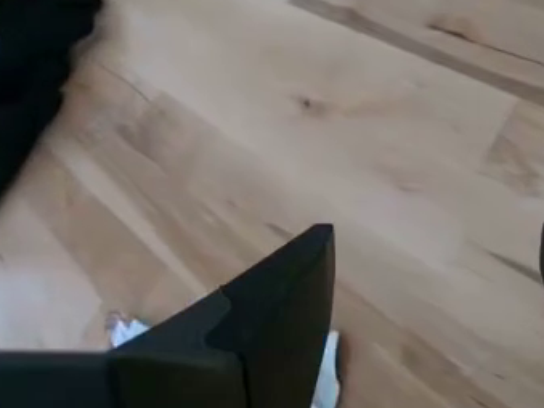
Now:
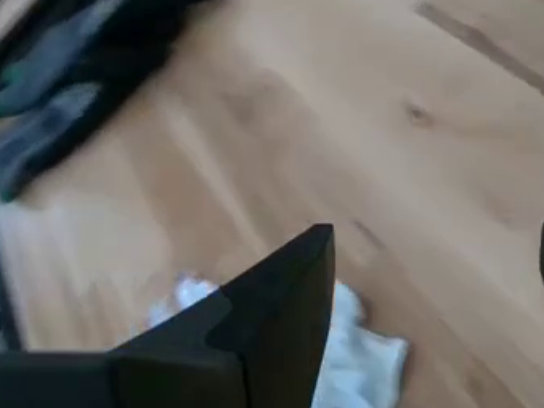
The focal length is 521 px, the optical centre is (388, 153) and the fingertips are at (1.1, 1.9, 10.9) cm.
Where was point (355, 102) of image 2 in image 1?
[248, 106]
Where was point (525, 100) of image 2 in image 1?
[404, 67]
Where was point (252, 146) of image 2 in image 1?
[159, 174]
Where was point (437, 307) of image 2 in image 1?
[360, 291]
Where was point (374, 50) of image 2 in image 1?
[257, 50]
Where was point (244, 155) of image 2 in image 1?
[152, 184]
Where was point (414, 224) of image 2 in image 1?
[324, 213]
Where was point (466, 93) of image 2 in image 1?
[350, 74]
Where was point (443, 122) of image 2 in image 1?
[333, 107]
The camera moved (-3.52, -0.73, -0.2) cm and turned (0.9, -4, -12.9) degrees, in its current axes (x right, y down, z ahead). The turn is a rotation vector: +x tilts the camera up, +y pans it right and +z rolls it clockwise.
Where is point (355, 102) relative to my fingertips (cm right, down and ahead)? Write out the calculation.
Match in image 1: (248, 106)
Lens distortion: small
Corrected for the turn = (248, 106) rotated by (-0.9, 4, 12.9) degrees = (299, 89)
Parallax in x = 299 − 355 = -56 px
Pixels from centre = 299 − 388 = -89 px
Depth = (focal length × move right − pixels from centre × move ahead) / parallax = (521 × (-3.52) − (-89) × (-0.2)) / (-56) = (-1833.92 − 17.8) / (-56) = -1851.72 / (-56) = 33.1 cm
Right of the camera = (x − centre x) × depth / focal length = (355 − 388) × 33.1 / 521 = -2.1 cm
Down from the camera = (y − centre y) × depth / focal length = (102 − 153) × 33.1 / 521 = -3.2 cm
Offset = (right, down, depth) − fingertips = (-2.1, -3.2, 33.1) − (1.1, 1.9, 10.9) = (-3.2, -5.1, 22.2) cm
Would the fingertips close on that exact spot? no
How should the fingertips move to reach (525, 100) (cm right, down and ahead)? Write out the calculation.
Match in image 1: (404, 67)
Lens distortion: small
Corrected for the turn = (404, 67) rotated by (-0.9, 4, 12.9) degrees = (458, 85)
Parallax in x = 458 − 525 = -67 px
Pixels from centre = 458 − 388 = 70 px
Depth = (focal length × move right − pixels from centre × move ahead) / parallax = (521 × (-3.52) − 70 × (-0.2)) / (-67) = (-1833.92 − (-14)) / (-67) = -1819.92 / (-67) = 27.2 cm
Right of the camera = (x − centre x) × depth / focal length = (525 − 388) × 27.2 / 521 = 7.2 cm
Down from the camera = (y − centre y) × depth / focal length = (100 − 153) × 27.2 / 521 = -2.8 cm
Offset = (right, down, depth) − fingertips = (7.2, -2.8, 27.2) − (1.1, 1.9, 10.9) = (6.1, -4.7, 16.3) cm
Would the fingertips close on that exact spot? no
